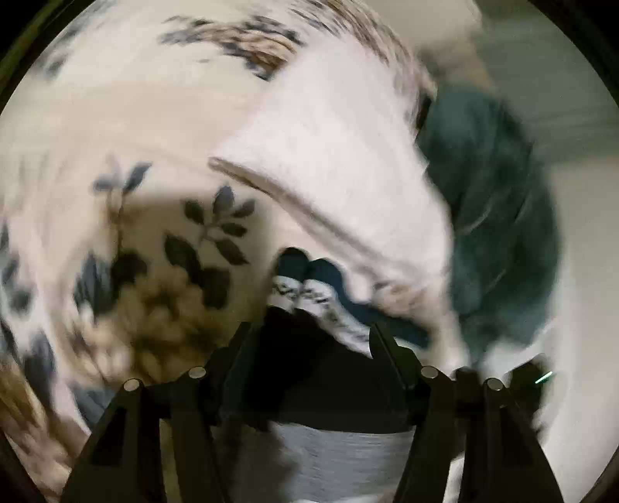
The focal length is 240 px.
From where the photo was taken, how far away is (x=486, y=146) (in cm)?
36.5

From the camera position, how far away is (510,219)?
46.2 cm

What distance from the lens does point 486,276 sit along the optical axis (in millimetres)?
451

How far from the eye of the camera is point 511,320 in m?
0.508

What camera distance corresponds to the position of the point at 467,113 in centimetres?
38.2

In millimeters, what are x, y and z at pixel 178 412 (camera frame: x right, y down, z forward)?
(-40, 46, 53)

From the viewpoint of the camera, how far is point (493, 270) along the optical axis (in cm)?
44.9

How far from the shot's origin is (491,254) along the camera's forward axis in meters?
0.441

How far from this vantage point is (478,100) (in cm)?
40.9

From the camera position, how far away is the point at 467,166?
0.364 metres
